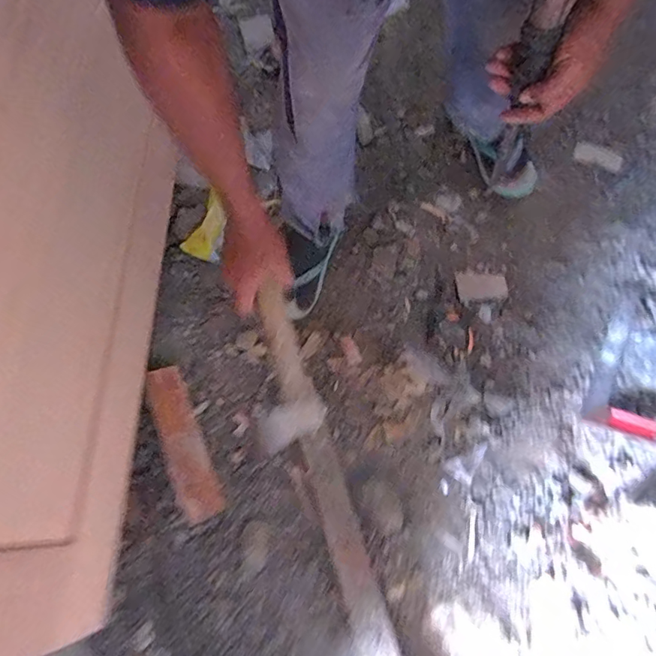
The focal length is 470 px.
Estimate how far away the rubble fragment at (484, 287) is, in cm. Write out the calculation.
Opposite edges: (456, 288), (507, 283)
Real size ≈ 11.1 cm
Size in the image = √((507 − 456)² + (288 − 283)²) = 51 px
Distance = focal length × real size ÷ size in the image = 470 × 11.1 ÷ 51 = 102.3 cm
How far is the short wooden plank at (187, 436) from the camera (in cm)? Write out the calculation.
Opposite edges: (157, 368), (207, 520)
Real size ≈ 29.6 cm
Size in the image = √((207 − 157)² + (520 − 368)²) = 160 px
Distance = focal length × real size ÷ size in the image = 470 × 29.6 ÷ 160 = 87.0 cm
